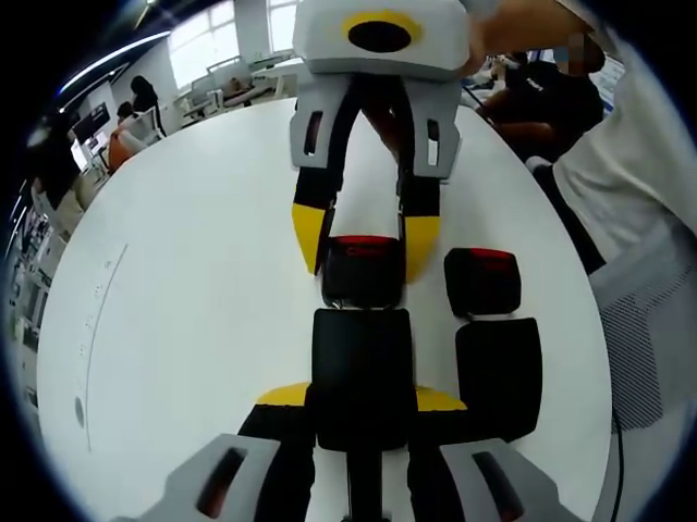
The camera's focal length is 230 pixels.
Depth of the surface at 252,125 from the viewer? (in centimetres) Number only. 31.9
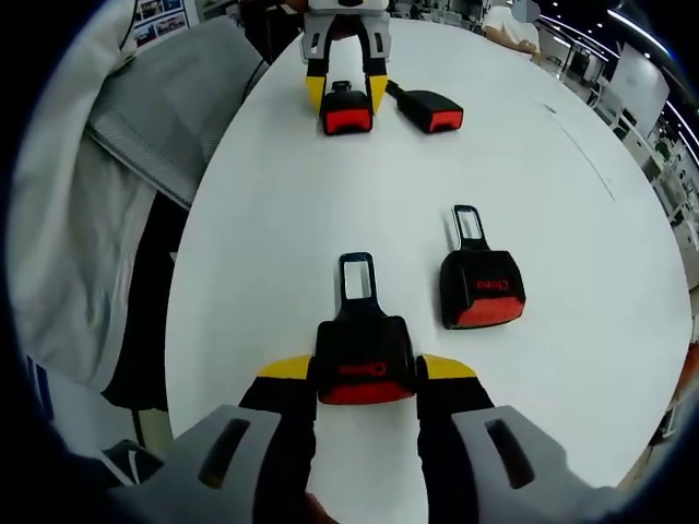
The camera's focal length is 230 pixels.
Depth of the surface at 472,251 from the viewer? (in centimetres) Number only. 13.8
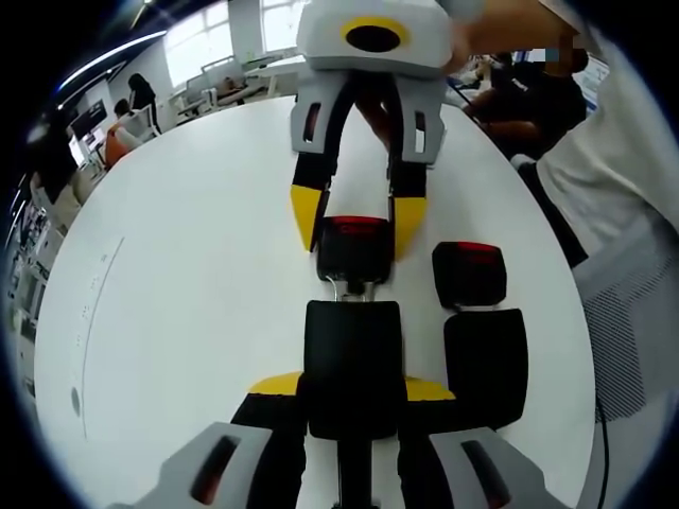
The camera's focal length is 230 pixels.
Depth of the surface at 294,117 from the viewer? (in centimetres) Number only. 12.0
